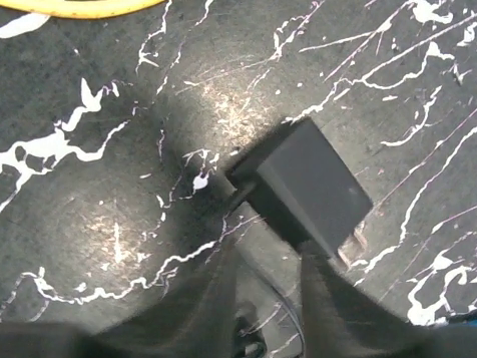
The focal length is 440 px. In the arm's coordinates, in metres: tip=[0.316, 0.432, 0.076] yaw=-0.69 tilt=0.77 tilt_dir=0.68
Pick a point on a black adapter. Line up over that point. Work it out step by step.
Black adapter: at (295, 179)
Spot straight below the gripper: (233, 218)
Gap right in the image ≈ 0.024 m
Gap up in the image ≈ 0.020 m
Image right, in the arm's axes = (cos(yaw), sin(yaw)) = (cos(-0.69), sin(-0.69)) = (0.771, -0.637)
Image up, in the arm's axes = (-sin(yaw), cos(yaw)) = (0.637, 0.771)
Move = gap right × image right + gap up × image up = 0.024 × (0.771, -0.637) + 0.020 × (0.637, 0.771) = (0.031, 0.000) m
Goal = tip + move = (0.316, 0.432) + (0.031, 0.000) = (0.347, 0.432) m
Length of the move = √(0.031² + 0.000²) = 0.031 m
Lined up already (within 0.02 m)? 0.031 ≥ 0.02, so no
